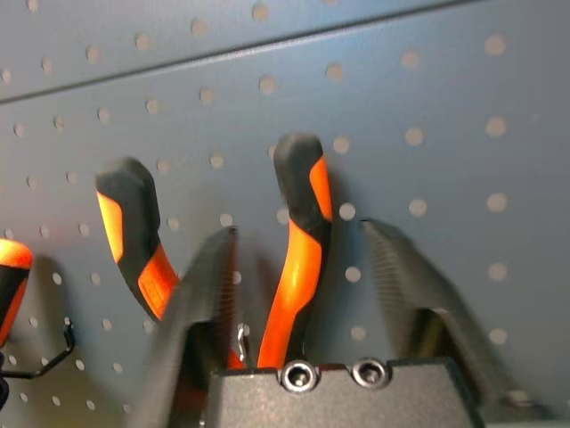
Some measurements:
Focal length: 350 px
Depth estimate for the spot at <264, 163>, please. Approx. 158 millimetres
How far is the spot at <489, 156> from where the picture was taken? Approx. 131 millimetres
I need to know if the spot at <532, 152> is closer than 310 millimetres to the camera. (Y/N) Y
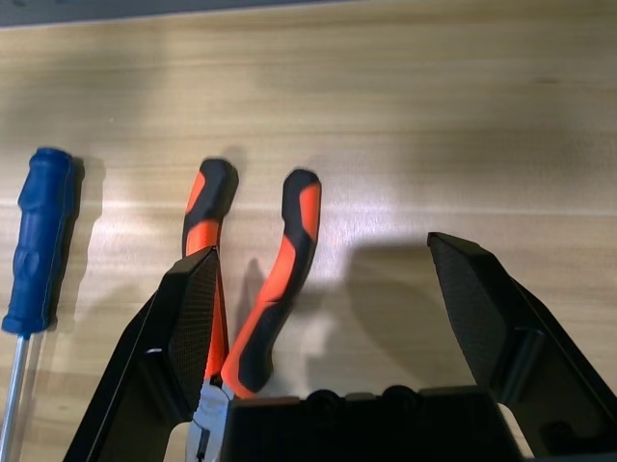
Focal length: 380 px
Depth estimate for the spot at <56, 163>, please. Approx. 196 millimetres
How far is the spot at <354, 352> from where the picture was taken? Approx. 182 millimetres
I need to know if the spot at <256, 367> is closer than 400 millimetres to the camera. (Y/N) Y
